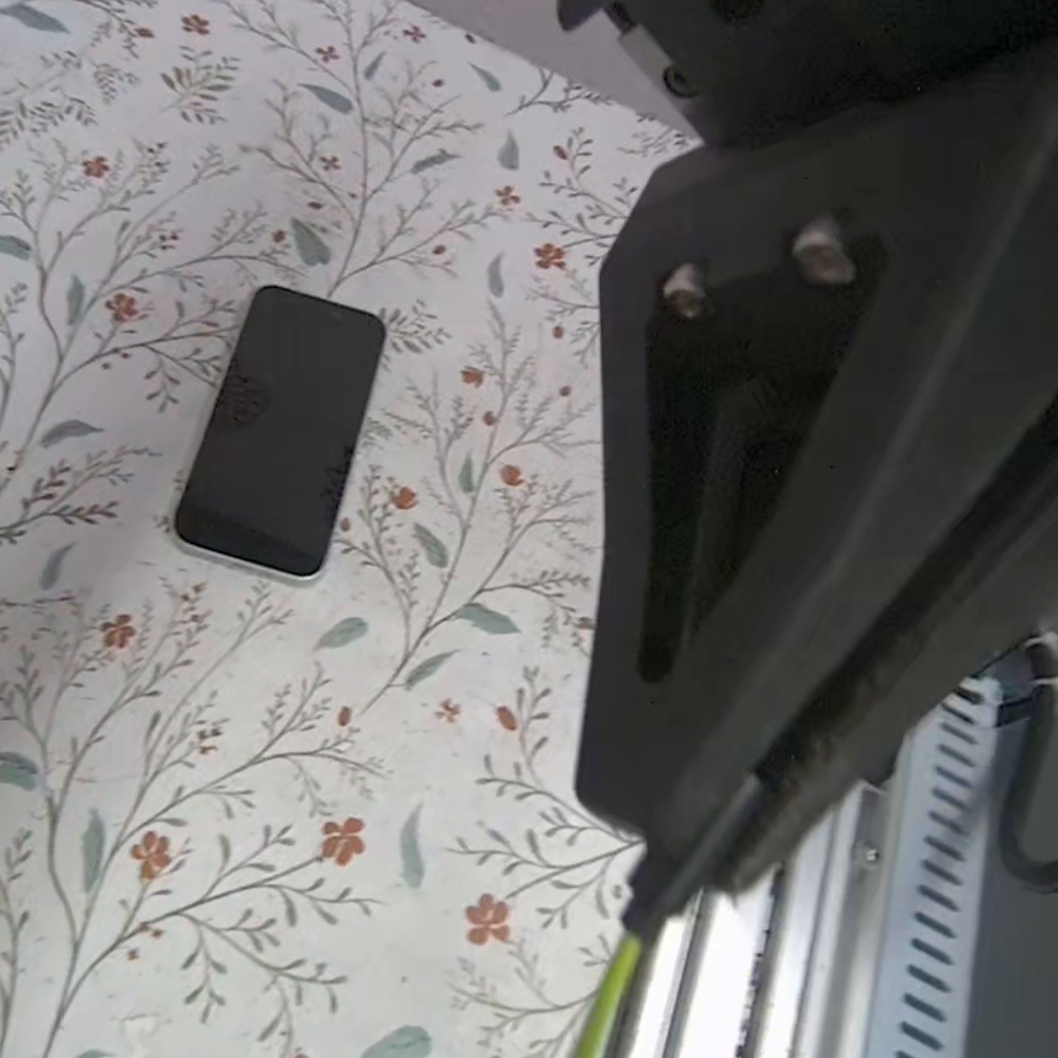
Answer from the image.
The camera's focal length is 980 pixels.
Is the flat glossy black phone @ (280, 428) more than 0.035 m in width? Yes or no?
Yes

